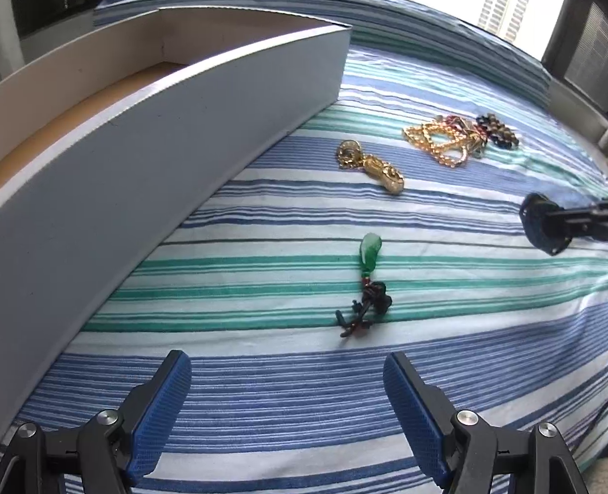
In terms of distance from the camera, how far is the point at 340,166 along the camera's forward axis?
253 mm

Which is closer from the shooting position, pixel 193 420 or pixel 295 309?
pixel 193 420

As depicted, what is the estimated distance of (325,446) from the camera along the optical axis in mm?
125

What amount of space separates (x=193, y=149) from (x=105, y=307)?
108 mm

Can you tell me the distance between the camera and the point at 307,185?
9.20 inches

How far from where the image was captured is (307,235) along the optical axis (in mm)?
203

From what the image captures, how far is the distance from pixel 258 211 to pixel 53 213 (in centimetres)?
13.5

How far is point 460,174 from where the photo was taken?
283 mm

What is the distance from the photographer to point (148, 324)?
0.150 metres

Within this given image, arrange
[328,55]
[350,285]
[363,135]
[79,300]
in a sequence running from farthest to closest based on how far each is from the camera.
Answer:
[363,135] → [328,55] → [350,285] → [79,300]

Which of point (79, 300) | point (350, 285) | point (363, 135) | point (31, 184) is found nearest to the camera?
point (31, 184)

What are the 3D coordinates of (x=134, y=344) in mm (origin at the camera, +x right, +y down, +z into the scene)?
(-92, 52, 142)

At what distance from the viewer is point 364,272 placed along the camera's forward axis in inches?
7.51

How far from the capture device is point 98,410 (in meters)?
0.116

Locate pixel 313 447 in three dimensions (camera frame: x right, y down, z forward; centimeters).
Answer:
(0.6, 9.5, 12.4)

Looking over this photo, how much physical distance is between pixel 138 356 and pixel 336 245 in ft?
0.458

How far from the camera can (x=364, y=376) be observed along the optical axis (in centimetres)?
15.0

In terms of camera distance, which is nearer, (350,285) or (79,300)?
(79,300)

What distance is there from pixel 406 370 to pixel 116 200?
150 millimetres

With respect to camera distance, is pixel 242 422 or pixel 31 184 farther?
pixel 242 422

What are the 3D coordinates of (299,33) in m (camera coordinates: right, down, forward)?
(-0.001, -0.178, 0.209)

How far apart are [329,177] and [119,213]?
6.34 inches

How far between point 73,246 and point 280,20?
31.3cm
